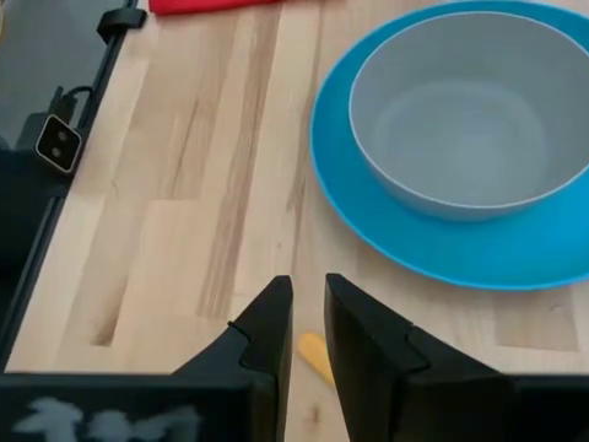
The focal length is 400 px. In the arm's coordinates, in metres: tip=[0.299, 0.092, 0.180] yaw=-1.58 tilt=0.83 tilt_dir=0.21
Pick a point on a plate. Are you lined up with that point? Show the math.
Plate: at (542, 247)
Spot straight below the gripper: (347, 361)
Offset right in the picture ≈ 0.135 m
Offset up in the picture ≈ 0.067 m
Picture right, in the arm's axes = (cos(yaw), sin(yaw)) = (cos(-1.58), sin(-1.58)) = (-0.009, -1.000)
Picture up, in the arm's axes = (-sin(yaw), cos(yaw)) = (1.000, -0.009)
Move = offset right × picture right + offset up × picture up = 0.135 × (-0.009, -1.000) + 0.067 × (1.000, -0.009) = (0.066, -0.136) m
New position = tip + move = (0.299, 0.092) + (0.066, -0.136) = (0.365, -0.044) m
Distance to move = √(0.066² + (-0.136)²) = 0.151 m
Lined up (within 0.02 m)? 0.151 ≥ 0.02, so no
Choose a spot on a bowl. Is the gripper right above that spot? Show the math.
Bowl: at (480, 103)
Spot straight below the gripper: (347, 361)
Offset right in the picture ≈ 0.123 m
Offset up in the picture ≈ 0.193 m
Picture right, in the arm's axes = (cos(yaw), sin(yaw)) = (cos(-1.58), sin(-1.58)) = (-0.009, -1.000)
Picture up, in the arm's axes = (-sin(yaw), cos(yaw)) = (1.000, -0.009)
Move = offset right × picture right + offset up × picture up = 0.123 × (-0.009, -1.000) + 0.193 × (1.000, -0.009) = (0.192, -0.125) m
New position = tip + move = (0.299, 0.092) + (0.192, -0.125) = (0.491, -0.033) m
Distance to move = √(0.192² + (-0.125)²) = 0.229 m
Lined up (within 0.02 m)? 0.229 ≥ 0.02, so no
